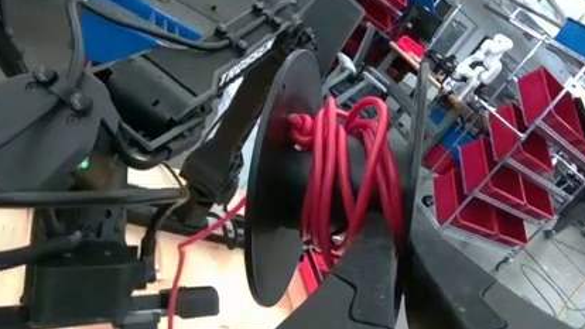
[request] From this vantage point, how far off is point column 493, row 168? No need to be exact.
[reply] 3.1 m
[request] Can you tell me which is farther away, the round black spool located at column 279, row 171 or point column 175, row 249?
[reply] point column 175, row 249
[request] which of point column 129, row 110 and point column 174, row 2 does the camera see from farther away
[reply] point column 174, row 2
